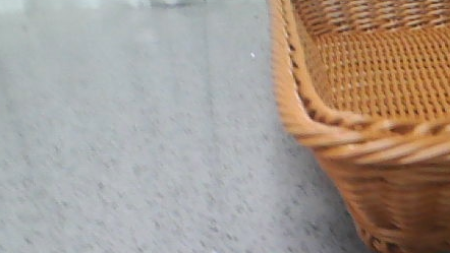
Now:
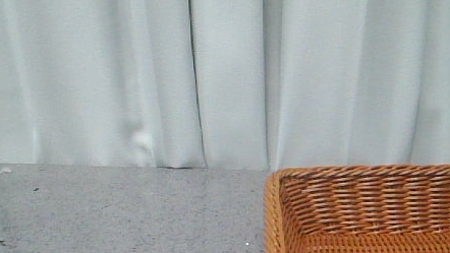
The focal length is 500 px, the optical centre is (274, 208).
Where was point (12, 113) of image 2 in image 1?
out of view
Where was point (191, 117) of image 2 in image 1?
out of view
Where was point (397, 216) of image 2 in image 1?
[417, 10]
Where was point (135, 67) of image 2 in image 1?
out of view
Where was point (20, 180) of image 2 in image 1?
[8, 23]
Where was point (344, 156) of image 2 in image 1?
out of view
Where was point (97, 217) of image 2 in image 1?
[90, 45]
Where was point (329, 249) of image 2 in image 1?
[342, 45]
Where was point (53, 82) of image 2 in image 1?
out of view
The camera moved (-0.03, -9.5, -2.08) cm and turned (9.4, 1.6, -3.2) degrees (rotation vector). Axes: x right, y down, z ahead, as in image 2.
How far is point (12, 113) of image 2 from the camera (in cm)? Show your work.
Same point in image 1: out of view, so can't triangulate
Depth ≈ 63.8 cm
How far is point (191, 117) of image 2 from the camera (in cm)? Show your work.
Same point in image 1: out of view, so can't triangulate
Depth ≈ 61.1 cm
